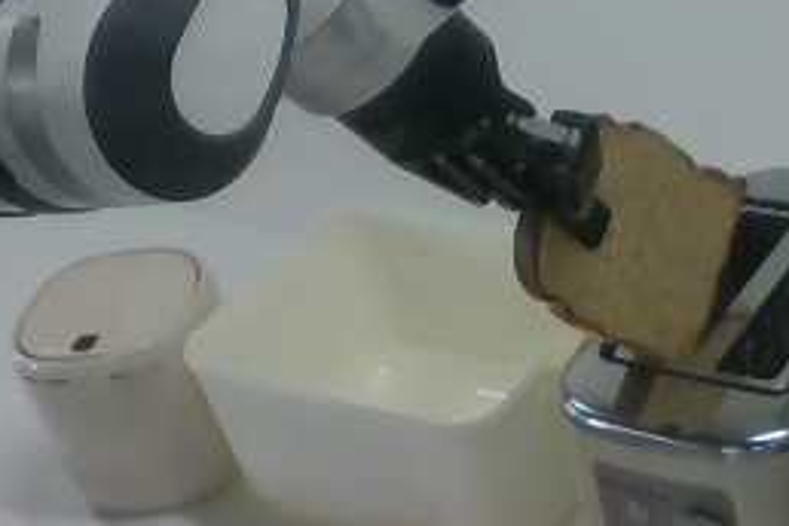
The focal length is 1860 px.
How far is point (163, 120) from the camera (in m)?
0.682
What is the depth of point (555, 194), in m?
0.902
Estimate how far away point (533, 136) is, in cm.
85.3
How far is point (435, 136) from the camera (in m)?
0.833
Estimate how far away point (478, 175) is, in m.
0.903
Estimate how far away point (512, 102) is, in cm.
85.1
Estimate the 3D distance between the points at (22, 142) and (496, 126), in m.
0.229
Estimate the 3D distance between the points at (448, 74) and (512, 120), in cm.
4.7
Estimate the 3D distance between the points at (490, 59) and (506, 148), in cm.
4.4
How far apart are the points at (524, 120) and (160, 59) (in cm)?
22.4
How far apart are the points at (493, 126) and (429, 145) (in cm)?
3.2
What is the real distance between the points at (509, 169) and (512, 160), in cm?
0.7
